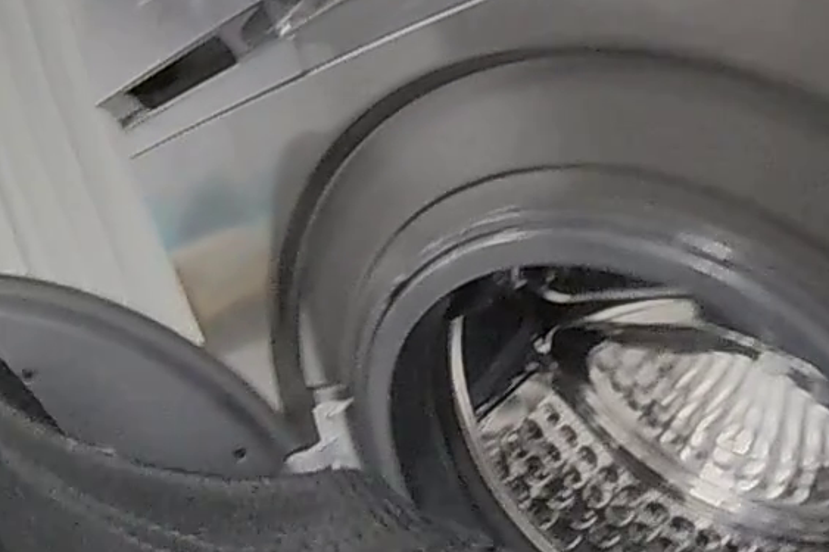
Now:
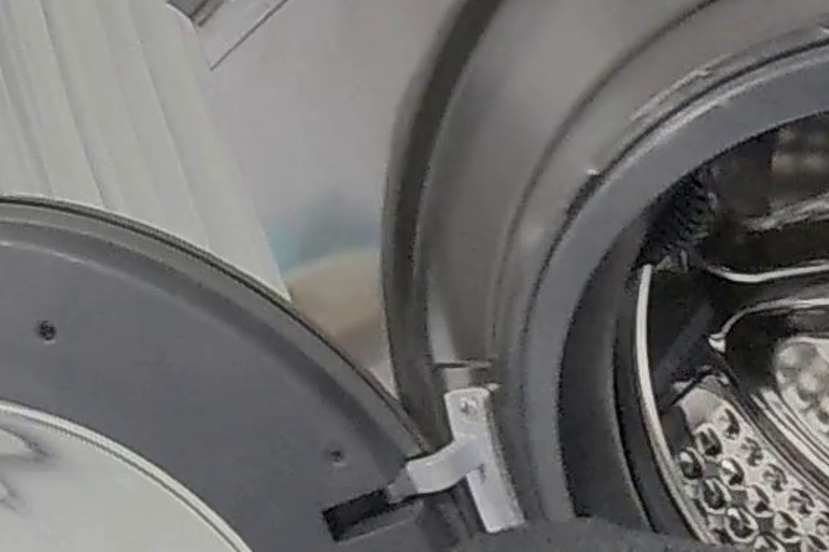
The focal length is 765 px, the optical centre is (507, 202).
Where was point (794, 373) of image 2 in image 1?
[604, 368]
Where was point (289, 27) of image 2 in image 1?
[194, 145]
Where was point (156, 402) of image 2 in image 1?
[111, 421]
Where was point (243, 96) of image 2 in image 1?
[159, 182]
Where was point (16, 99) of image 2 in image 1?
out of view
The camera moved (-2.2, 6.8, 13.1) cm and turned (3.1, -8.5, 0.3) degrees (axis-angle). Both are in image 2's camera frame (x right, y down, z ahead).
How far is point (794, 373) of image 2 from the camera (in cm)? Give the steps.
Same point in image 1: (604, 368)
Lens distortion: too large to triangulate
Depth by eye ~ 55.2 cm
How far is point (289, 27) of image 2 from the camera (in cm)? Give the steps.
Same point in image 1: (194, 145)
Lens distortion: too large to triangulate
Depth by eye ~ 32.5 cm
